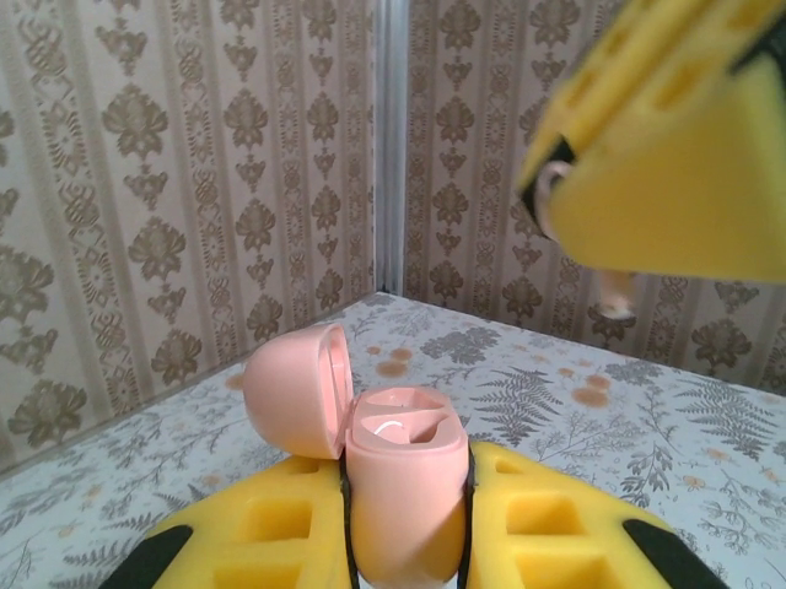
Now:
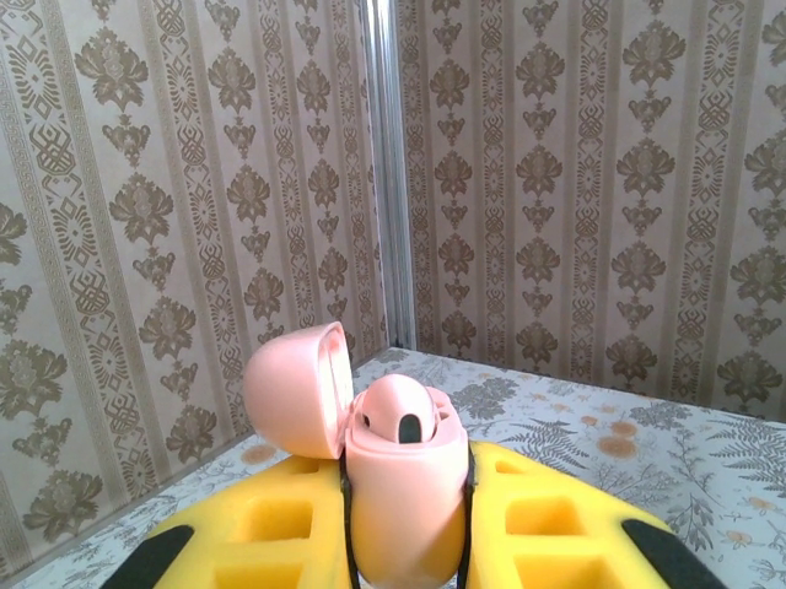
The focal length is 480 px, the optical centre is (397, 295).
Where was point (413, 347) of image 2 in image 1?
[399, 294]
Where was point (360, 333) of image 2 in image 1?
[348, 275]
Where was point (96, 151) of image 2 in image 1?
[89, 54]
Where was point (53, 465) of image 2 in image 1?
[38, 374]
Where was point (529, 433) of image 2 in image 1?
[508, 380]
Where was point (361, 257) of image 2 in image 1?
[355, 198]
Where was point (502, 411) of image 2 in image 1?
[483, 358]
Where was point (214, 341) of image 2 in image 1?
[203, 268]
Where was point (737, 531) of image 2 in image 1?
[693, 476]
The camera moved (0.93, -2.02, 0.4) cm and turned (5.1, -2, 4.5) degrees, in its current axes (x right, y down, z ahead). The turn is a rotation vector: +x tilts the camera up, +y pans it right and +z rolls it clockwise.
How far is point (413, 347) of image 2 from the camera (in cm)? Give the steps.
In image 1: (399, 294)
Lens distortion: small
With the camera's turn undone = (399, 294) rotated by (-5.1, 2, -4.5) degrees = (417, 336)
Shift in y = 336 − 347 = -11 px
Pixels from centre = 336 − 295 = 41 px
Depth = (focal length × move down − pixels from centre × move ahead) ÷ shift = (480 × (-2.02) − 41 × 0.4) ÷ (-11) = (-969.6 − 16.4) ÷ (-11) = -986 ÷ (-11) = 89.6 cm
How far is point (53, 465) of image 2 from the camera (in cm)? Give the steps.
In image 1: (38, 374)
Lens distortion: small
With the camera's turn undone = (38, 374) rotated by (-5.1, 2, -4.5) degrees = (65, 443)
Shift in y = 443 − 465 = -22 px
Pixels from centre = 443 − 295 = 148 px
Depth = (focal length × move down − pixels from centre × move ahead) ÷ shift = (480 × (-2.02) − 148 × 0.4) ÷ (-22) = (-969.6 − 59.2) ÷ (-22) = -1028.8 ÷ (-22) = 46.8 cm
